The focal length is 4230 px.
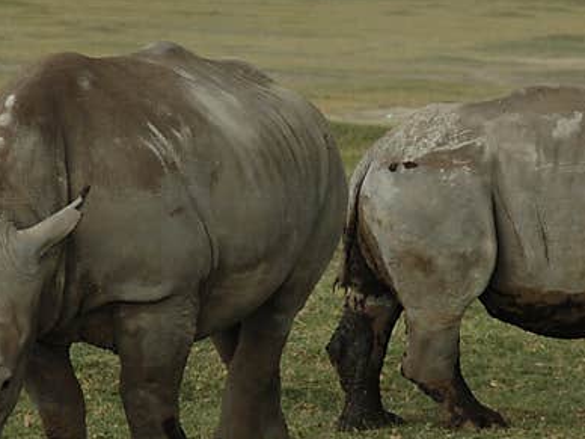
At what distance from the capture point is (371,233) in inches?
872

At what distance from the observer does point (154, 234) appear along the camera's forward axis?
61.0ft

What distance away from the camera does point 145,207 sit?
18.5 m

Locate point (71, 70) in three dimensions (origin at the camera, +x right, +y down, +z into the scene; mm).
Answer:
(-985, -666, 18910)

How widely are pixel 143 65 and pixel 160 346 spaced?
5.42 feet

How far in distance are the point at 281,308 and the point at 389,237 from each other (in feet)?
3.26

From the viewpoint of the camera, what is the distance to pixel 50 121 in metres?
18.4

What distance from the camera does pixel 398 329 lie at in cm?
2852

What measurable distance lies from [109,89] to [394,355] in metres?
7.99

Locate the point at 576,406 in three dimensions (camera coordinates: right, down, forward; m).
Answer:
(1.63, 1.07, 24.25)

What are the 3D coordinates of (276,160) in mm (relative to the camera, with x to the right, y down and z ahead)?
(-76, -283, 20368)

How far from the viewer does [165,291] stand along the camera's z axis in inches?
735

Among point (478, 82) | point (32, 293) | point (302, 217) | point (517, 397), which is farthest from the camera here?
point (478, 82)

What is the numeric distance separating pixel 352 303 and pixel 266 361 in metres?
1.71

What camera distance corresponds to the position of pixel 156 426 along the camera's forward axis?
19.2 m

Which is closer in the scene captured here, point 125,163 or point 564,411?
point 125,163

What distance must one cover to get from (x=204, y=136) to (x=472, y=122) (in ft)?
10.9

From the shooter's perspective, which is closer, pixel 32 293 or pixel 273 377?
pixel 32 293

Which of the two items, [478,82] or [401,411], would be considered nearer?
[401,411]

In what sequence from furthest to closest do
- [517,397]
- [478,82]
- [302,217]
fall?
1. [478,82]
2. [517,397]
3. [302,217]

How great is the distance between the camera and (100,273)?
1836 cm

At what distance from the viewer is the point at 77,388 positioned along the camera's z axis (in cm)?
1937

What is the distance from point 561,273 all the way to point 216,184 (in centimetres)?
336
